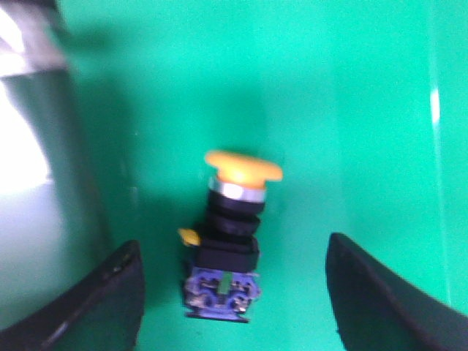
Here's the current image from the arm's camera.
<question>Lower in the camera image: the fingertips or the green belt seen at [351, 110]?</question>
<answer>The fingertips</answer>
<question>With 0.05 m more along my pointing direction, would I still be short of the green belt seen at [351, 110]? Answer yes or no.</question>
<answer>Yes</answer>
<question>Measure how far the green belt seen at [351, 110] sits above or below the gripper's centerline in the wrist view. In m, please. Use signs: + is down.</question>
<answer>-0.027</answer>
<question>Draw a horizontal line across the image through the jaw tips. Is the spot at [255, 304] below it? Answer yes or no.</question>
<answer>Yes</answer>
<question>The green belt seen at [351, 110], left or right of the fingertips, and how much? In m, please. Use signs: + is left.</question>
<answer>-0.067</answer>
